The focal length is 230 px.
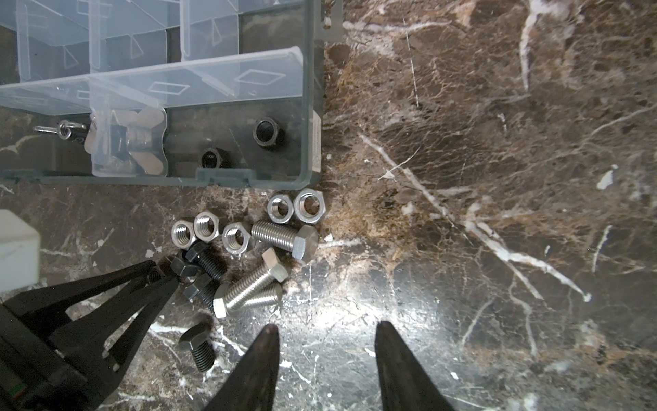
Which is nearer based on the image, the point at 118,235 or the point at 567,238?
the point at 567,238

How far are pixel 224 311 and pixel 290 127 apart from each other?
14.2 cm

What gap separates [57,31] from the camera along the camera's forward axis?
0.188 meters

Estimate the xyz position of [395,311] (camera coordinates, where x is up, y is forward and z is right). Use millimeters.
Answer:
(-73, 169, 49)

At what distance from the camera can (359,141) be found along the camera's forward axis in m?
0.170

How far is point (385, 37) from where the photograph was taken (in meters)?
0.164

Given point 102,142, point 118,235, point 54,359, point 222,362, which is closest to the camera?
point 54,359

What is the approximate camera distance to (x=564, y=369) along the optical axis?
0.477 feet

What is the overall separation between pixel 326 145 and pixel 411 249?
9.5 cm

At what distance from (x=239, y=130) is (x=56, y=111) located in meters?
0.190

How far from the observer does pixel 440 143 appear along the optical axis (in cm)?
15.7

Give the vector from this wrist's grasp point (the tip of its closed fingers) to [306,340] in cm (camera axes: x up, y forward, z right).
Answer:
(-5.3, 9.2, -1.7)

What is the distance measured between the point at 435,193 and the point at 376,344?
104mm

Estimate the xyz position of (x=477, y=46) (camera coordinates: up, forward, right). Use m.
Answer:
(0.096, 0.150, 0.097)

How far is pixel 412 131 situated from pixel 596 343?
16.7 cm

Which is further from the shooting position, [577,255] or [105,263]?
[105,263]

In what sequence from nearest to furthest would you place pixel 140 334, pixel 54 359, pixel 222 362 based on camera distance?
pixel 54 359 < pixel 140 334 < pixel 222 362

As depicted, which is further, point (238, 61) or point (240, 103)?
point (240, 103)

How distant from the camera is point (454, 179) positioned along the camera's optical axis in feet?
0.513

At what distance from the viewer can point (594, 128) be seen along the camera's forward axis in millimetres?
137

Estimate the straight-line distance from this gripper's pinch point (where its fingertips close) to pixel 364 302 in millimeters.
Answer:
87

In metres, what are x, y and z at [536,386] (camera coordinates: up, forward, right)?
(-0.111, 0.150, 0.135)

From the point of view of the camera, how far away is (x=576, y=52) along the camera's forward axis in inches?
5.44

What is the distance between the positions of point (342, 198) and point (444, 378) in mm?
139

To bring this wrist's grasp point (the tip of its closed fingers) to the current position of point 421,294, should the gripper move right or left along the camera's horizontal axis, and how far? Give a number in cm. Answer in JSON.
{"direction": "right", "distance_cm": 6.7}

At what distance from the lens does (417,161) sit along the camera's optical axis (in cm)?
16.1

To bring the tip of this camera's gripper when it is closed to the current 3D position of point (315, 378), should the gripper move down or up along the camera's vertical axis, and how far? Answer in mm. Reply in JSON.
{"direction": "down", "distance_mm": 81}
